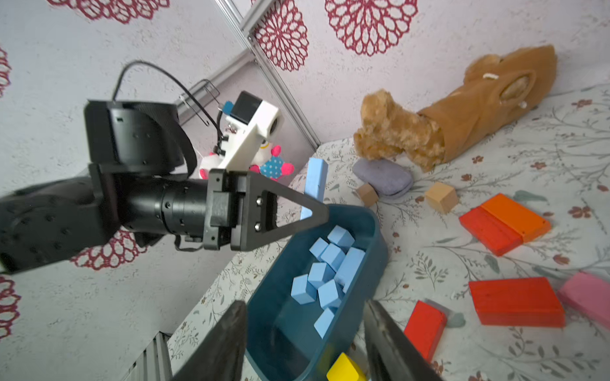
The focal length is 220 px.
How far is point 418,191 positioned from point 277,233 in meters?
0.301

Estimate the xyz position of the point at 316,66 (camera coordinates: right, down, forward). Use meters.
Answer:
(0.034, -0.336, 0.637)

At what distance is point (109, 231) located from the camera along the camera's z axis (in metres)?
0.190

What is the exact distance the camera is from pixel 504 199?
0.913ft

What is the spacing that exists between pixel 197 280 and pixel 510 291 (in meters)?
0.692

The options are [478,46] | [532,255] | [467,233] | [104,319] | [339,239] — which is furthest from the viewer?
[104,319]

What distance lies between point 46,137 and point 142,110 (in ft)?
1.600

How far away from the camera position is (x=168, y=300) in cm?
60.7

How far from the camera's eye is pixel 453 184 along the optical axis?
0.356 m

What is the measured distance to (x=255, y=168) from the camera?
27.19 inches

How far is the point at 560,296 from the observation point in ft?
0.654

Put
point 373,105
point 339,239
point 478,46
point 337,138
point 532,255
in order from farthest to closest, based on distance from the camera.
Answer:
point 337,138, point 478,46, point 339,239, point 373,105, point 532,255

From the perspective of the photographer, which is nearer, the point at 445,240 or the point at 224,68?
the point at 445,240

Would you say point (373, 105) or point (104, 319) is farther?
point (104, 319)

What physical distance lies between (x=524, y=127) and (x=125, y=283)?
2.879 feet

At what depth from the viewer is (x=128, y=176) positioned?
7.97 inches

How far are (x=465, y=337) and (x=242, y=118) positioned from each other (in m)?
0.306

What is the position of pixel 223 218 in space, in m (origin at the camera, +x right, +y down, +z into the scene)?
(-0.064, 0.020, 0.173)

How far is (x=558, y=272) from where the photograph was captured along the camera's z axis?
215 mm

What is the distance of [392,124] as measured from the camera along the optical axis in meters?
0.338

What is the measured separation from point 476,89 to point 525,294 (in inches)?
10.21

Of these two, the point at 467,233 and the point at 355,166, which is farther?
the point at 355,166

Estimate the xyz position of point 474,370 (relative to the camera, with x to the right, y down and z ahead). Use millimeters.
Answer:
(158, 156, 206)
